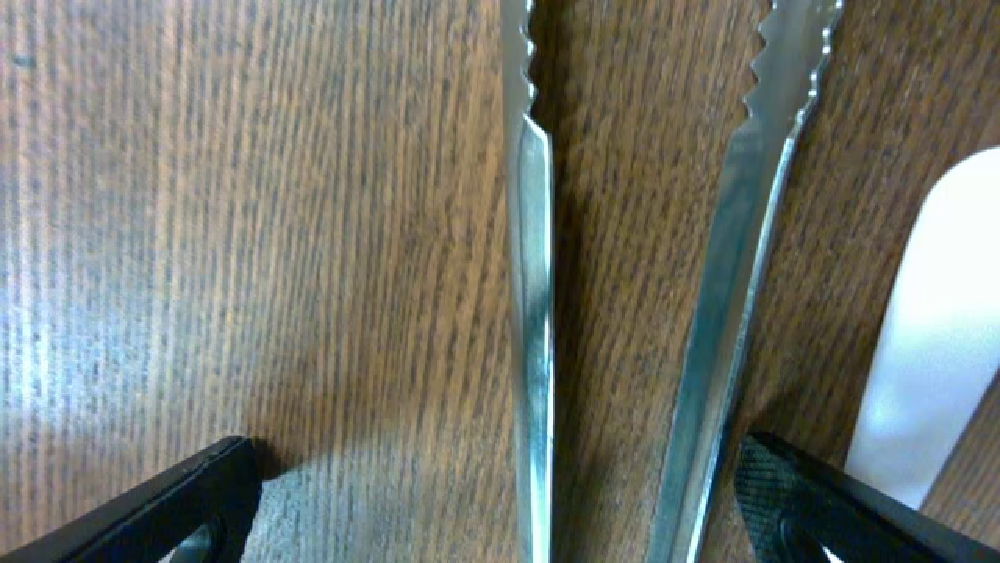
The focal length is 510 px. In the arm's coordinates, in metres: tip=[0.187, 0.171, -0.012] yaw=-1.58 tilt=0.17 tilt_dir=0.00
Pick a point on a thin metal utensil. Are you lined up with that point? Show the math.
Thin metal utensil: at (792, 60)
Where the gripper would land: (496, 455)
Offset right in the picture ≈ 0.044 m
Offset up in the picture ≈ 0.070 m
Picture right, in the arm's axes = (cos(yaw), sin(yaw)) = (cos(-1.58), sin(-1.58)) = (-0.009, -1.000)
Picture up, in the arm's axes = (-sin(yaw), cos(yaw)) = (1.000, -0.009)
Move = offset right · picture right + offset up · picture up = 0.044 · (-0.009, -1.000) + 0.070 · (1.000, -0.009) = (0.070, -0.045) m
Target = tip + move = (0.187, 0.171) + (0.070, -0.045) = (0.257, 0.126) m
Length of the move = √(0.070² + (-0.045)²) = 0.083 m
Lined up (within 0.02 m)? 0.083 ≥ 0.02, so no
